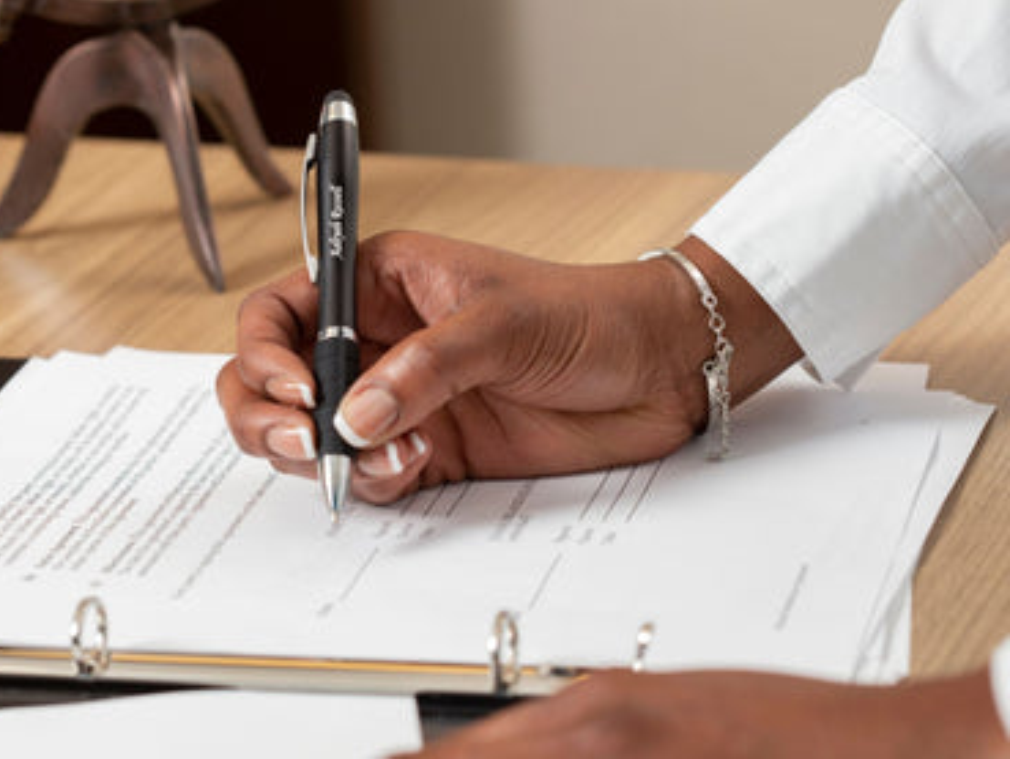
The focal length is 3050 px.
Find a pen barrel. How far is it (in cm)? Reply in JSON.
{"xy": [338, 223], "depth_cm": 94.7}
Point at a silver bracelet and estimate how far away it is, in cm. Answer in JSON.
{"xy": [713, 363], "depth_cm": 94.9}
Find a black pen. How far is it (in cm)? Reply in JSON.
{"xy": [332, 283], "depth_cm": 93.2}
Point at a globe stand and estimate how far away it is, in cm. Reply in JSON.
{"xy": [138, 83], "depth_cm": 117.3}
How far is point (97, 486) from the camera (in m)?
0.935
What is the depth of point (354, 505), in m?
0.913
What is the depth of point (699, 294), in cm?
95.8
